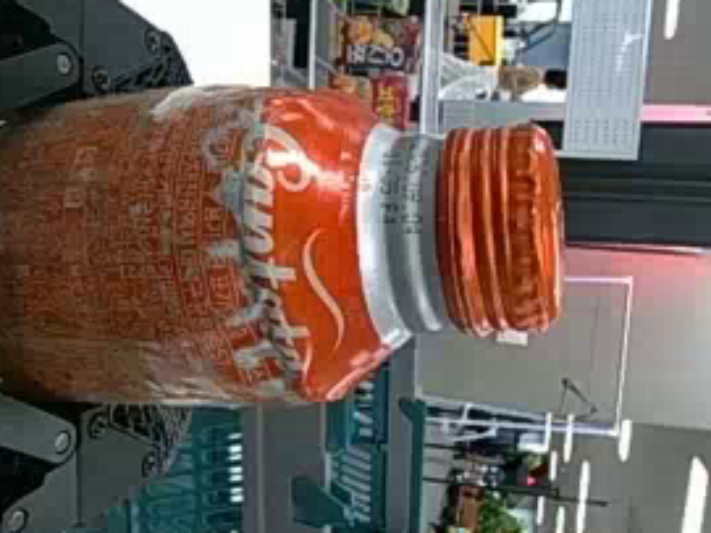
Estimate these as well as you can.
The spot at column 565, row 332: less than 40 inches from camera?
no
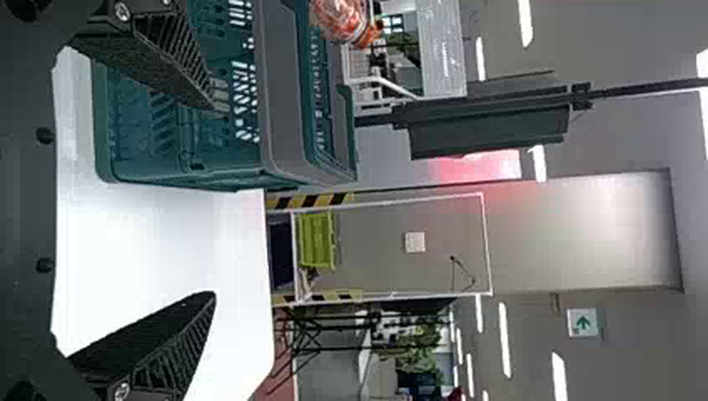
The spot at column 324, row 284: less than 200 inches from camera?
yes
